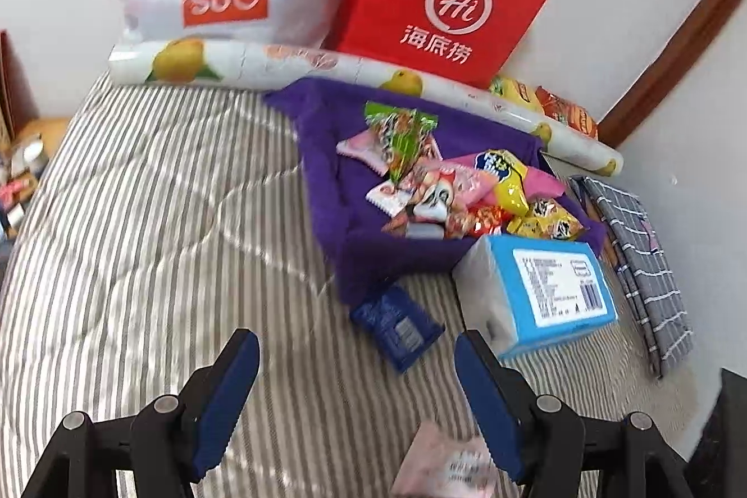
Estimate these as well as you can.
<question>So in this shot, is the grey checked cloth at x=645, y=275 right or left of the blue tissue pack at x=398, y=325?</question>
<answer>right</answer>
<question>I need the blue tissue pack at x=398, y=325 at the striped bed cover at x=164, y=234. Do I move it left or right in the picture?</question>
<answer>left</answer>
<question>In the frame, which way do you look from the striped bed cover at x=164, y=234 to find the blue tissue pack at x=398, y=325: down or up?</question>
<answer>down</answer>
